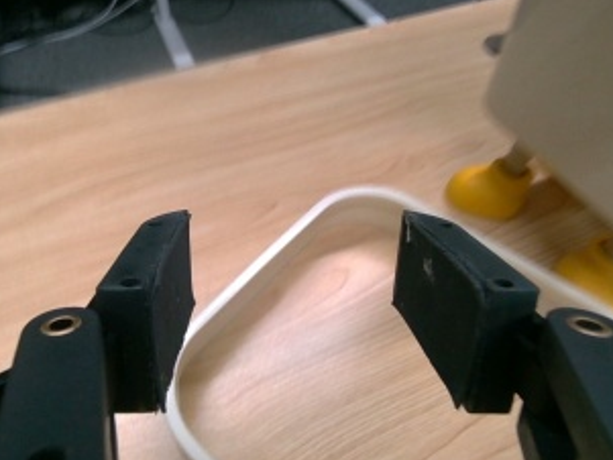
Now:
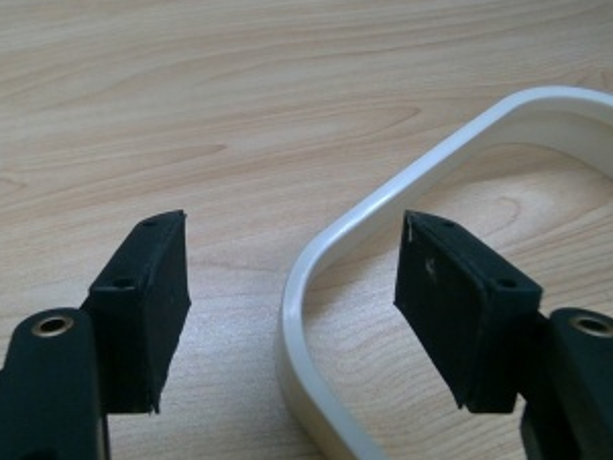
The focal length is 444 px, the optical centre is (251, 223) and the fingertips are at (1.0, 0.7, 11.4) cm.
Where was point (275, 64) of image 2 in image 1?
[166, 178]
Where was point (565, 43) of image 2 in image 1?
[383, 136]
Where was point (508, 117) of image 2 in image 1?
[334, 204]
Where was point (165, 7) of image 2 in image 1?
[75, 136]
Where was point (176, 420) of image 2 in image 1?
out of view
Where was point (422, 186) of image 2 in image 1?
[272, 271]
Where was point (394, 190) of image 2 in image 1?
[257, 268]
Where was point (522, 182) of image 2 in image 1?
[350, 254]
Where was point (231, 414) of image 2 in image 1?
out of view
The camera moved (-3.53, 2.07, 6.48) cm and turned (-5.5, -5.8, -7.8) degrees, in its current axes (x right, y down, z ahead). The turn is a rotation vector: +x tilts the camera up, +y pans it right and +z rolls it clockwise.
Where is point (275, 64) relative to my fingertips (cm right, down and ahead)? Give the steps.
Same point in image 1: (166, 178)
Lens distortion: small
With the camera's turn undone = (166, 178) rotated by (5.5, 5.8, 7.8) degrees = (221, 127)
Disparity in y = 127 - 64 = 63 px
Pixels from centre = 127 - 223 = -96 px
Depth = (focal length · move down - pixels from centre · move ahead) / disparity = (444 · 2.07 - (-96) · 6.48) / 63 = (919.08 - (-622.08)) / 63 = 1541.16 / 63 = 24.5 cm
Right of the camera = (x - centre x) · depth / focal length = (275 - 251) · 24.5 / 444 = 1.3 cm
Down from the camera = (y - centre y) · depth / focal length = (64 - 223) · 24.5 / 444 = -8.8 cm
Offset = (right, down, depth) - fingertips = (1.3, -8.8, 24.5) - (1.0, 0.7, 11.4) = (0.3, -9.5, 13.1) cm
Between the fingers? no
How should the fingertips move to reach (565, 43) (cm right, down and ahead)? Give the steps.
Same point in image 1: (383, 136)
Lens distortion: small
With the camera's turn undone = (383, 136) rotated by (5.5, 5.8, 7.8) degrees = (452, 110)
Disparity in x = 452 - 565 = -113 px
Pixels from centre = 452 - 251 = 201 px
Depth = (focal length · move right - pixels from centre · move ahead) / disparity = (444 · (-3.53) - 201 · 6.48) / (-113) = (-1567.32 - 1302.48) / (-113) = -2869.8 / (-113) = 25.4 cm
Right of the camera ≈ 18.1 cm
Down from the camera ≈ -10.4 cm
Offset = (right, down, depth) - fingertips = (18.1, -10.4, 25.4) - (1.0, 0.7, 11.4) = (17.1, -11.1, 14.0) cm
Between the fingers? no
